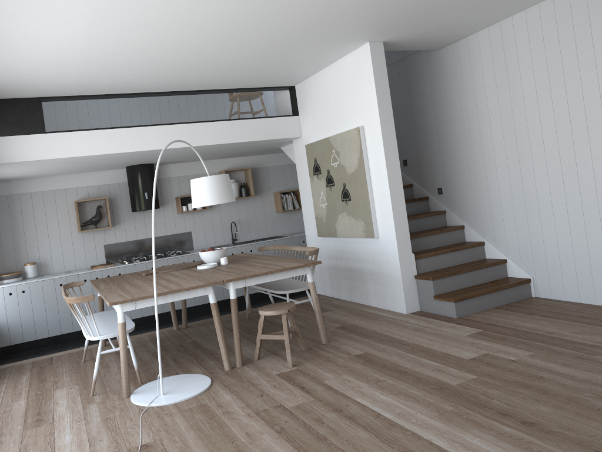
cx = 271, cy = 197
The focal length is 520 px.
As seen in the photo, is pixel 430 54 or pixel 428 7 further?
pixel 430 54

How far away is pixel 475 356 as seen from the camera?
3842 mm

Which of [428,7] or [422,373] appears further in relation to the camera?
[428,7]

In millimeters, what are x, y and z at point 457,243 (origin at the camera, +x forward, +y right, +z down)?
(6054, 2170, 527)

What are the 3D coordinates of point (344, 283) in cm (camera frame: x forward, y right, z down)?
(646, 91, 106)

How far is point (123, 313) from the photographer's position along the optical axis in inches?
161

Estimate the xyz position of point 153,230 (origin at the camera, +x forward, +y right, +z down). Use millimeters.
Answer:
(4104, -926, 255)

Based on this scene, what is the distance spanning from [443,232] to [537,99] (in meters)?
1.74

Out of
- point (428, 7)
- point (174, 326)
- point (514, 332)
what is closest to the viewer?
point (514, 332)

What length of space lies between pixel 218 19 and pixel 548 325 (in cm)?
371

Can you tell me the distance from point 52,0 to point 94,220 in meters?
4.56

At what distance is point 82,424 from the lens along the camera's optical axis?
360 centimetres

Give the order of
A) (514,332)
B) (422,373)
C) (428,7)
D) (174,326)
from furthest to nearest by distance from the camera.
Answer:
(174,326), (428,7), (514,332), (422,373)

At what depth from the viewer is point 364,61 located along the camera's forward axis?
216 inches

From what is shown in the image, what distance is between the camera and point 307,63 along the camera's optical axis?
5.91 metres

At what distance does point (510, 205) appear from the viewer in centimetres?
548

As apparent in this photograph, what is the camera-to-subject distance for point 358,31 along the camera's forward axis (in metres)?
4.99

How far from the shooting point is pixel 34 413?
13.0ft

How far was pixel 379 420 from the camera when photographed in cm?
302

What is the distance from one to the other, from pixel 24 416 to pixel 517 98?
5.25m

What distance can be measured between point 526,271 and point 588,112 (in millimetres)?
1723

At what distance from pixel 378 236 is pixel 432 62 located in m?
2.28

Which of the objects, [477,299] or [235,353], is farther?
[477,299]
